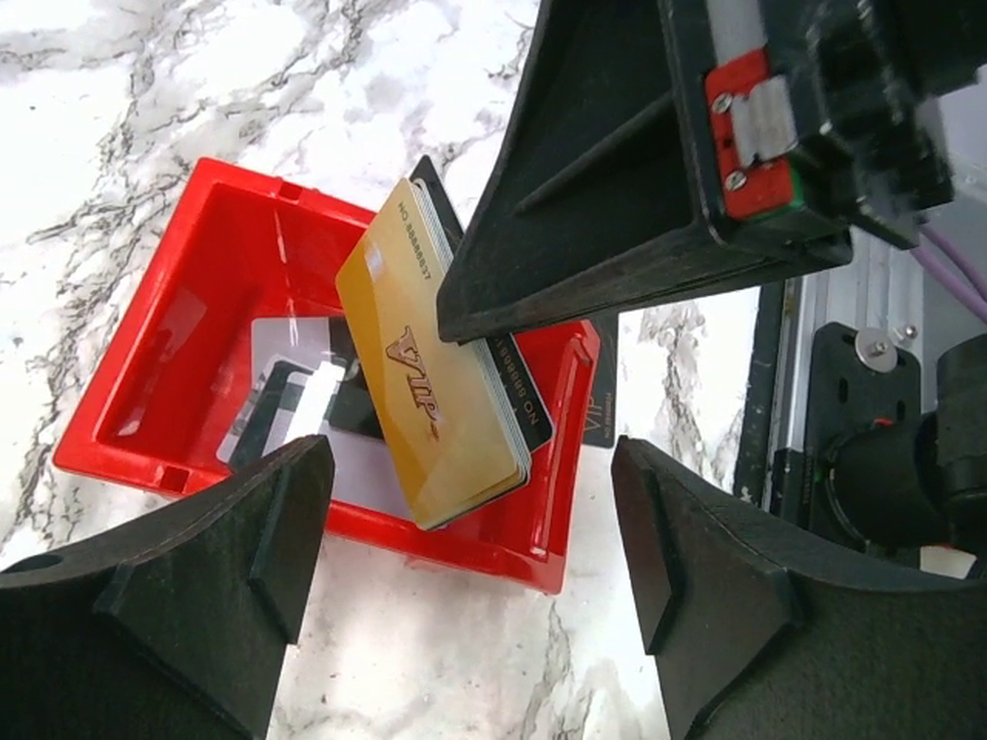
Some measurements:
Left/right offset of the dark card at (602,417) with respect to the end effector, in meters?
Right: 0.061 m

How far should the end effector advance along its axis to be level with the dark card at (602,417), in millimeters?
105 mm

